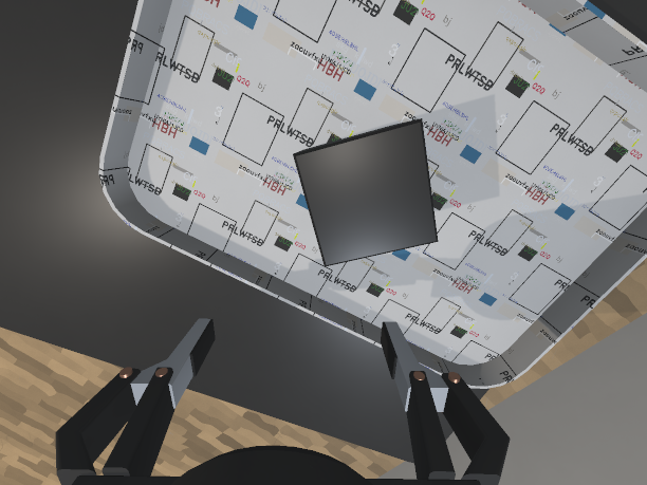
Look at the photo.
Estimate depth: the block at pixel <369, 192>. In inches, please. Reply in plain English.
Approximately 4.8 inches.

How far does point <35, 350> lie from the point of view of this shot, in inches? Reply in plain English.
Depth: 9.2 inches.

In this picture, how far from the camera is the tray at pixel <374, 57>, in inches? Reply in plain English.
6.0 inches from the camera.

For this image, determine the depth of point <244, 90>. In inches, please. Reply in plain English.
6.2 inches.

